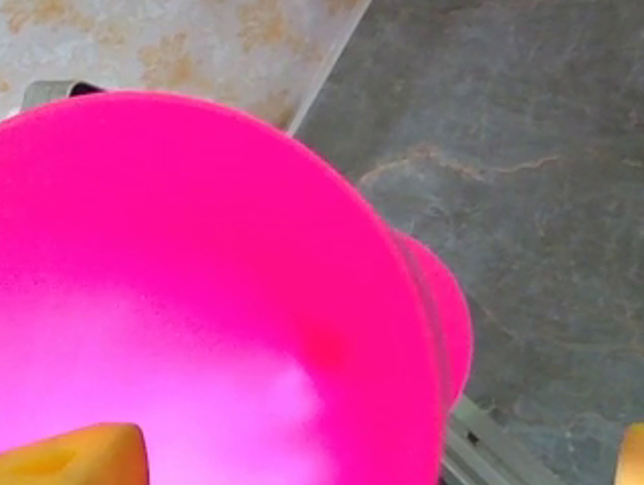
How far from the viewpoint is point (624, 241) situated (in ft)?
1.490

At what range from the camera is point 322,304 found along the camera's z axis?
113 millimetres

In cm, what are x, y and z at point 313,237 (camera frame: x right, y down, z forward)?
(-0.1, -0.1, 11.1)

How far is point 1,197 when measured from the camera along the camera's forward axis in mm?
117

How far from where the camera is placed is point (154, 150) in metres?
0.113

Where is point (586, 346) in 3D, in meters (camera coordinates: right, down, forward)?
(0.154, 0.060, 0.456)

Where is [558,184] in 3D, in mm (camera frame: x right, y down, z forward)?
(151, -37, 494)

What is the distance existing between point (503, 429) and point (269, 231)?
1.332ft

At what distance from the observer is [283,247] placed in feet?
0.370

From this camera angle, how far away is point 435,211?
55.7 cm

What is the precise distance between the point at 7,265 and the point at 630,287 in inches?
15.58

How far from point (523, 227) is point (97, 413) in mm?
415

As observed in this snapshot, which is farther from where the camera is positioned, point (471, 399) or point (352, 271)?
point (471, 399)

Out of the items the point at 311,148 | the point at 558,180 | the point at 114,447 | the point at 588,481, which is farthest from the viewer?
the point at 311,148

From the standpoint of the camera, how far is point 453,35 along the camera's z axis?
0.584m

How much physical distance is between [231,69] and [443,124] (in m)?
0.228

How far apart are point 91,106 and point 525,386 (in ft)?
1.351

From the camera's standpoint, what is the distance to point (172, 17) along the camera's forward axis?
651mm

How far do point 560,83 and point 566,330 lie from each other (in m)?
0.164

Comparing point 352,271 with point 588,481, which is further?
point 588,481

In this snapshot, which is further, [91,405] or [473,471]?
[473,471]

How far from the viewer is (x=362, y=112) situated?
2.074 ft

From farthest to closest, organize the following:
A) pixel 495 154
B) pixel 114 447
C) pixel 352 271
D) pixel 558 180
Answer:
pixel 495 154
pixel 558 180
pixel 352 271
pixel 114 447
